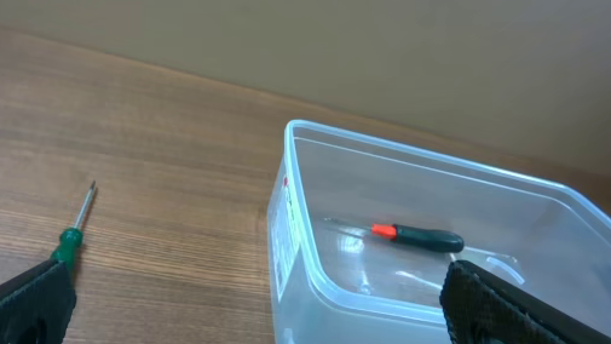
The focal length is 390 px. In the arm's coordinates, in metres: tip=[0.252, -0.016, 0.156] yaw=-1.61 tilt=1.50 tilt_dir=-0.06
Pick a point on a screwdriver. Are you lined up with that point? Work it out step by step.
Screwdriver: pixel (70, 240)
Where the gripper would land if lowered straight down: below the image
Error right in the image ≈ -0.092 m
Error up in the image ≈ 0.136 m
Image right, in the arm's axes = (cos(yaw), sin(yaw)) = (cos(-1.61), sin(-1.61)) = (-0.039, -0.999)
Image up, in the arm's axes = (-sin(yaw), cos(yaw)) = (0.999, -0.039)
Move = error right × image right + error up × image up = -0.092 × (-0.039, -0.999) + 0.136 × (0.999, -0.039) = (0.139, 0.087) m
Target = tip + move = (0.252, -0.016) + (0.139, 0.087) = (0.391, 0.071) m
Length of the move = √(0.139² + 0.087²) = 0.164 m
Lined up (within 0.02 m)? 0.164 ≥ 0.02, so no
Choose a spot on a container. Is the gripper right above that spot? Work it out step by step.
Container: pixel (425, 183)
Where the gripper would land if lowered straight down: below the image
Error right in the image ≈ 0.192 m
Error up in the image ≈ 0.236 m
Image right, in the arm's axes = (cos(yaw), sin(yaw)) = (cos(-1.61), sin(-1.61)) = (-0.039, -0.999)
Image up, in the arm's axes = (-sin(yaw), cos(yaw)) = (0.999, -0.039)
Move = error right × image right + error up × image up = 0.192 × (-0.039, -0.999) + 0.236 × (0.999, -0.039) = (0.228, -0.201) m
Target = tip + move = (0.252, -0.016) + (0.228, -0.201) = (0.480, -0.217) m
Length of the move = √(0.228² + (-0.201)²) = 0.304 m
Lined up (within 0.02 m)? 0.304 ≥ 0.02, so no
